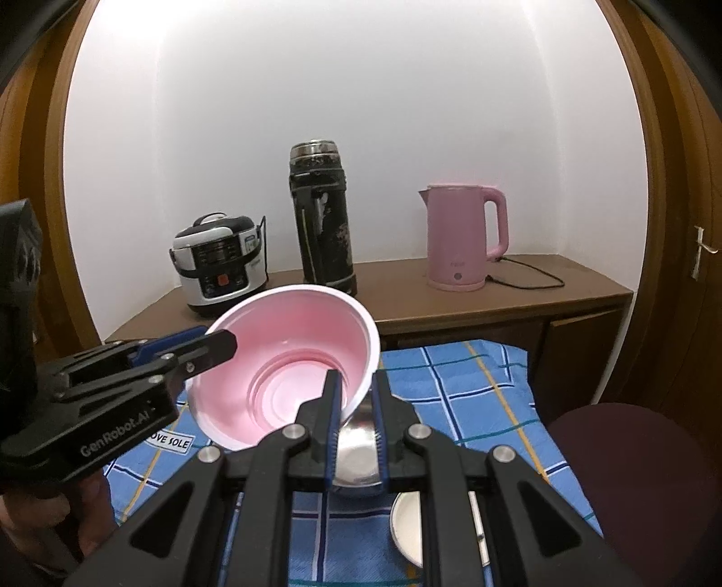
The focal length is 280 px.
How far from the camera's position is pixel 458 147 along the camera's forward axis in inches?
27.78

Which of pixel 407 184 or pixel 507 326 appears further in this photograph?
pixel 407 184

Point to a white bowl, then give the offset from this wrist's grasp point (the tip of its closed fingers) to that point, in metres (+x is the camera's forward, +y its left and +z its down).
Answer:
(405, 524), offset (0.056, -0.046, 0.153)

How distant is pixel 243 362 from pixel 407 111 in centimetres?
82.8

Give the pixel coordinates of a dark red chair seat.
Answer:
(631, 474)

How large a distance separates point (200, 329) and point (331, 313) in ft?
0.295

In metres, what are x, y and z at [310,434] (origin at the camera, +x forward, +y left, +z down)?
(0.082, 0.014, 0.041)

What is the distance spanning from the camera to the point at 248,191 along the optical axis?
0.761 metres

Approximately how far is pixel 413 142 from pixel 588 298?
2.118 feet

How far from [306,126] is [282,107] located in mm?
104

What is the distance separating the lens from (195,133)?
668 millimetres

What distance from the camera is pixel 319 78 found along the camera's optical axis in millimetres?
619

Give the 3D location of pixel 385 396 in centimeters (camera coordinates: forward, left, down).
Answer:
(10.2, -1.3, 3.4)

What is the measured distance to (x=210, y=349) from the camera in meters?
0.140

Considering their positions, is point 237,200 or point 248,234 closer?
point 248,234

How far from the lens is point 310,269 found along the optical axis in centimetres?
53.5

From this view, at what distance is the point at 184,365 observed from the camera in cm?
11.8

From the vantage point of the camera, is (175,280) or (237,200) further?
(175,280)

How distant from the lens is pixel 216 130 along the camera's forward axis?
67.2 centimetres
